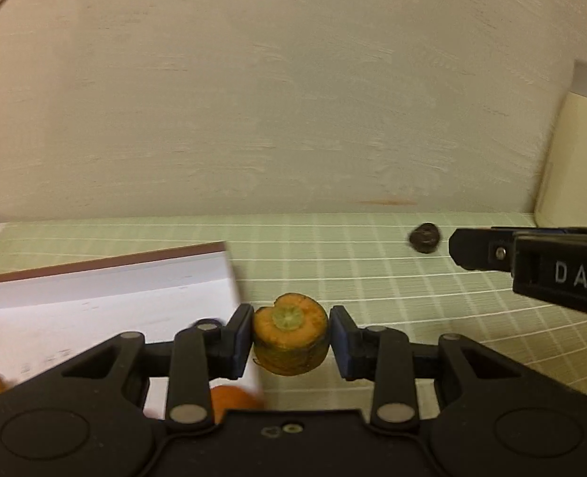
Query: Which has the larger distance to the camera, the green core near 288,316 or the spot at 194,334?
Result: the green core near 288,316
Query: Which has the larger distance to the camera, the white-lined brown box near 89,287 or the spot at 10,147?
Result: the spot at 10,147
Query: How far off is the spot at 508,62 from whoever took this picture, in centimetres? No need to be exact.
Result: approx. 39 centimetres
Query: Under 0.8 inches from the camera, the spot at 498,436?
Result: no
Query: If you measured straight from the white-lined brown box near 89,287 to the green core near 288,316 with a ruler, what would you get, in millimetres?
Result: approx. 281 millimetres
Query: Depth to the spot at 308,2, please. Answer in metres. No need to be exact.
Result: approx. 0.36 metres
